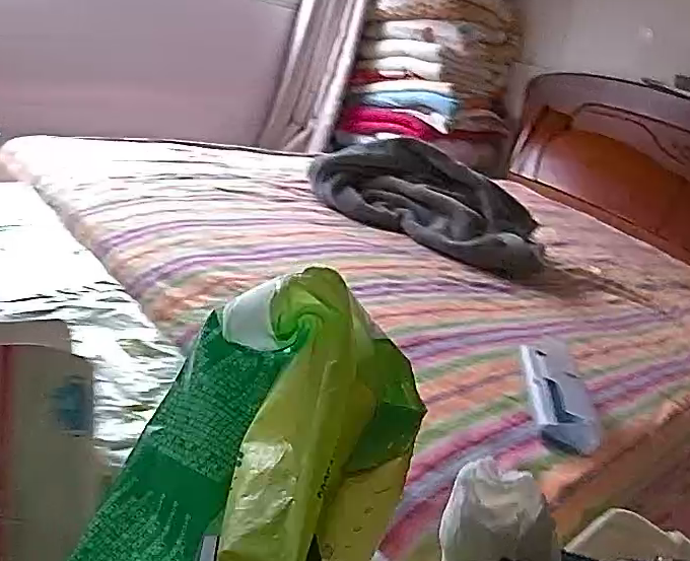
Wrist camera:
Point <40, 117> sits 2365 mm from the camera.
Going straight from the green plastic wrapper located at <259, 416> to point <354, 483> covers 26 mm.
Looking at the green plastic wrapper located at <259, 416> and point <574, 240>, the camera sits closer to the green plastic wrapper located at <259, 416>.
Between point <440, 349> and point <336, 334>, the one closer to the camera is point <336, 334>.
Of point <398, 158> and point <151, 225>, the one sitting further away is point <398, 158>.
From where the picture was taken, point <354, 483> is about 124 mm away.
